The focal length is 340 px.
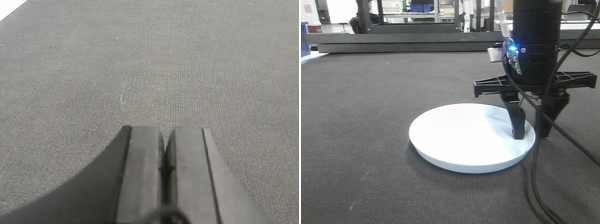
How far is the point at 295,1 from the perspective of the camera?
0.67 meters

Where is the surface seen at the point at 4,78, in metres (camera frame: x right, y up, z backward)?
(-0.171, 0.040, -0.414)

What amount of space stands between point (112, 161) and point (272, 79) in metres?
0.36

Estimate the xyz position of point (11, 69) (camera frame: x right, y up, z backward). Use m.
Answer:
(-0.172, 0.054, -0.435)

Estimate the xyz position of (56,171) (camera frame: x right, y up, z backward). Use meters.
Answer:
(-0.074, -0.047, -0.284)

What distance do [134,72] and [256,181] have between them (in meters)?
0.21

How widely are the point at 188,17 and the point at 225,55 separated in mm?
154

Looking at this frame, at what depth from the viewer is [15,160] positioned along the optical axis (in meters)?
0.30

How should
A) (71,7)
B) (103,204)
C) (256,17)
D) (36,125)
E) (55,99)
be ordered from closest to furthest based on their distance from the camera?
1. (103,204)
2. (36,125)
3. (55,99)
4. (256,17)
5. (71,7)

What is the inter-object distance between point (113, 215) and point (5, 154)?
0.26 metres

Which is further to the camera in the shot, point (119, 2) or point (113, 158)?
point (119, 2)

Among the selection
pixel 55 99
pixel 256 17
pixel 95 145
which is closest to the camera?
pixel 95 145

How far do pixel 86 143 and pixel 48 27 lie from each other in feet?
1.00

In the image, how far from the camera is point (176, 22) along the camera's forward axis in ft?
1.87

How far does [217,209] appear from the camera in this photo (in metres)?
0.08

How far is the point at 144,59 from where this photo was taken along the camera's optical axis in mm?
457

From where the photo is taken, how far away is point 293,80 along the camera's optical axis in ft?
1.35

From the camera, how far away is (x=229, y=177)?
0.299ft

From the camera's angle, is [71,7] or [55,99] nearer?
[55,99]

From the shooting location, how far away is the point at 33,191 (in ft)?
0.88

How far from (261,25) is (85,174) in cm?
54.1

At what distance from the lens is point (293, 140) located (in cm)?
31.7
